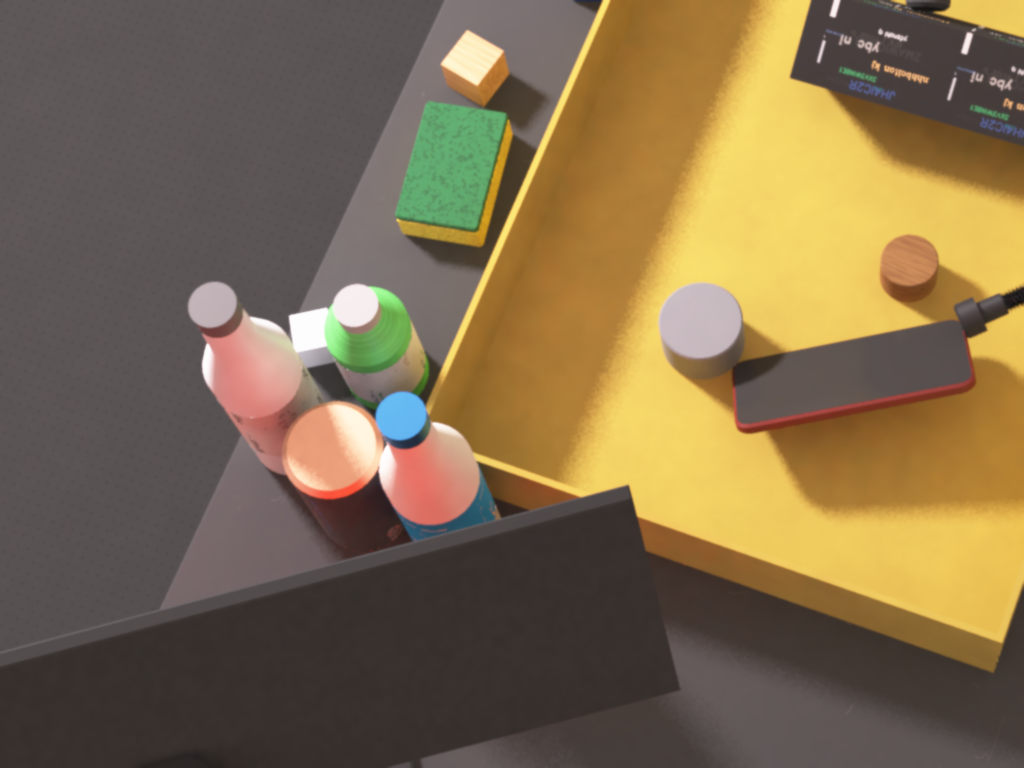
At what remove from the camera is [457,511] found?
1.412m

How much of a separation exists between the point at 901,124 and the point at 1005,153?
0.076m

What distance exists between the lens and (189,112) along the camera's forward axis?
266.2 cm

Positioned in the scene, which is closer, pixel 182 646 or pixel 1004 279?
pixel 182 646

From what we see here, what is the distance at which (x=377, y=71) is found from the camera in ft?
8.694

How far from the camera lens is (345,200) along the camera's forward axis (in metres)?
2.593

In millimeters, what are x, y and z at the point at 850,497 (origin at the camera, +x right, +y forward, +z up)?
(226, 1507, -76)

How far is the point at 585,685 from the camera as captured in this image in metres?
1.278

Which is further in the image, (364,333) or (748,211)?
(748,211)

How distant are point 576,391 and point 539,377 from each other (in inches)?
1.11

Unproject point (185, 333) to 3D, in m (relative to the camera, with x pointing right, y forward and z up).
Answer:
(-0.370, 2.558, 0.057)

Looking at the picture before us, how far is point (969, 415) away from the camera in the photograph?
59.74 inches

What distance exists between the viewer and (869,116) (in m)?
1.608

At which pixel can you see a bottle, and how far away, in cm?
(375, 344), 149.1 cm

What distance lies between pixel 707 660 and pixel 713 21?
0.479 meters

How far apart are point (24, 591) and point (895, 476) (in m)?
1.255

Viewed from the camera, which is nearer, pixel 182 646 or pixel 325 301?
pixel 182 646

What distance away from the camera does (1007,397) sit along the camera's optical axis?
151.8 cm
